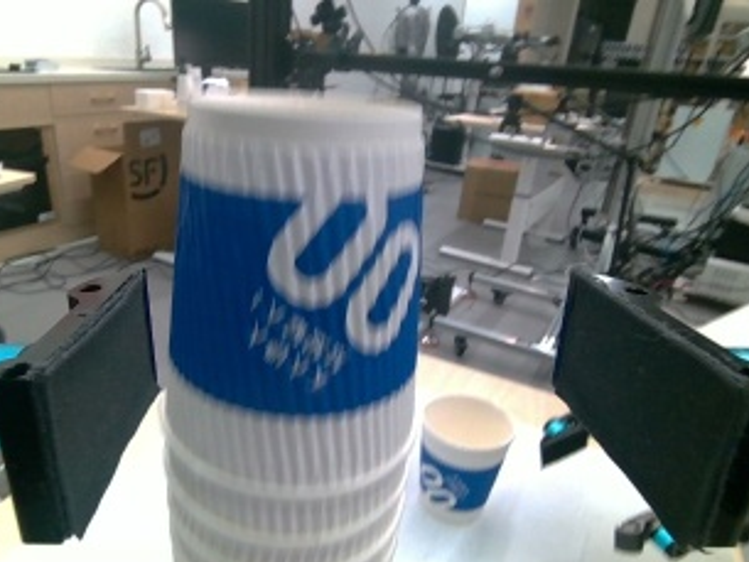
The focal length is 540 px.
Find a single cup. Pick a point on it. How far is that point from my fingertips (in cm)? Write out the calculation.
Where the fingertips would meet: pixel (352, 329), depth ~ 11.4 cm
Single cup: pixel (460, 455), depth ~ 42.4 cm
Forward = object depth - fingertip depth = 42.4 - 11.4 = 31.0 cm
Right of the fingertips ~ 11.2 cm
Down from the fingertips ~ 12.1 cm
Total distance = sqrt(forward**2 + right**2 + down**2) = sqrt(31.0**2 + 11.2**2 + 12.1**2) = 35.1 cm
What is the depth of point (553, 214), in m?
3.294
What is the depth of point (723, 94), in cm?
89.4
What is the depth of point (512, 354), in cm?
207.7
